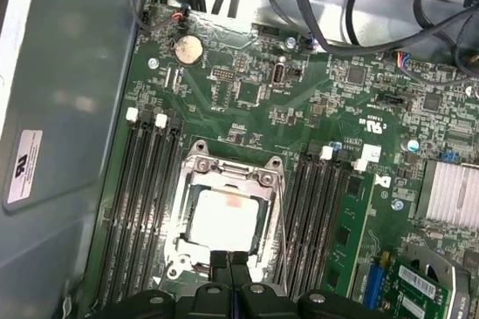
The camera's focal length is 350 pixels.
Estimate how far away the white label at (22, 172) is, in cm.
14.6
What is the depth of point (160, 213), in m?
0.249
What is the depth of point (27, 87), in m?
0.131
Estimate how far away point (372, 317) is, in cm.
9.7
